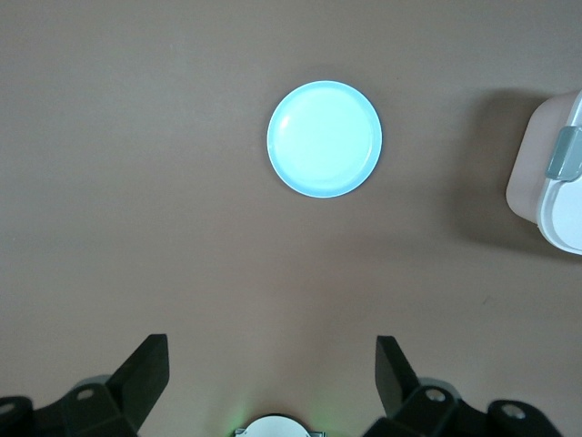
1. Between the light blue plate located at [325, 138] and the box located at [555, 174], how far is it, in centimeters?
Estimated: 32.2 cm.
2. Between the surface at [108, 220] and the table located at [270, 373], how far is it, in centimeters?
Estimated: 42.1 cm.
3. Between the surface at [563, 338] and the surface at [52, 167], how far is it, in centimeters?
Estimated: 97.7 cm.
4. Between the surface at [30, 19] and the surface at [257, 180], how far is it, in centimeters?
Estimated: 44.9 cm.
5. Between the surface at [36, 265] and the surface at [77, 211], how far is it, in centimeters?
Estimated: 14.1 cm.
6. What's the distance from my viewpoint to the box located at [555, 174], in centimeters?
Close to 43.6 cm.
